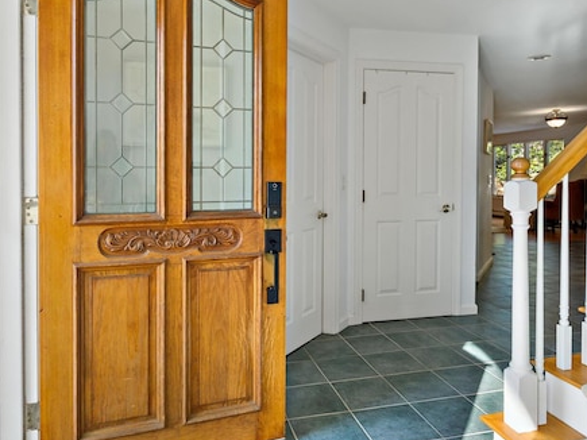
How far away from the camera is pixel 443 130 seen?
170 inches

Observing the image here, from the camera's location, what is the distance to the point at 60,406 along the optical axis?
1910mm

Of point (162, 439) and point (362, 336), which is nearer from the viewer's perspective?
point (162, 439)

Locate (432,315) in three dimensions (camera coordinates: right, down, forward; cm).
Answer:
(122, 84, 440)

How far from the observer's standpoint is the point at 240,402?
2.19 metres

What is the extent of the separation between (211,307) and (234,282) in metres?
0.14

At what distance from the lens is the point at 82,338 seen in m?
1.94

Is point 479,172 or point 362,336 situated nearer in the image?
point 362,336

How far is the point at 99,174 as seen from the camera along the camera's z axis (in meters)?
1.95

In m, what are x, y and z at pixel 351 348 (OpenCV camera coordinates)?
(0.41, 0.91, 3.56)

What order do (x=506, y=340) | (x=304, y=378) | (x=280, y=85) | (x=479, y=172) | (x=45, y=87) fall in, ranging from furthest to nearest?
(x=479, y=172) > (x=506, y=340) > (x=304, y=378) > (x=280, y=85) > (x=45, y=87)

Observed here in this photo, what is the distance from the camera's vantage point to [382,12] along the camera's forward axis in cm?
374

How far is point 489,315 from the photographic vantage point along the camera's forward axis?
444cm

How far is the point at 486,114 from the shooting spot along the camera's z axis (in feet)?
20.8

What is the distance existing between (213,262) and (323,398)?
1.12 m

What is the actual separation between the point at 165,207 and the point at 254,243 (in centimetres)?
40

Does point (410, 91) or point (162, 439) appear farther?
point (410, 91)

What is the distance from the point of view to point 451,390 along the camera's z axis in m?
2.82

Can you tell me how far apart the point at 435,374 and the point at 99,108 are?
2.40 m

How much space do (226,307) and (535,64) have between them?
4964 millimetres

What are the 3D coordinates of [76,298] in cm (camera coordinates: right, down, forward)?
(-82, 30, 191)

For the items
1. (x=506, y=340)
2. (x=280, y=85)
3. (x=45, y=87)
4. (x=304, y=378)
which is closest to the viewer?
(x=45, y=87)

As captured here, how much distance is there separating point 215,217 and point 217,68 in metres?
0.63
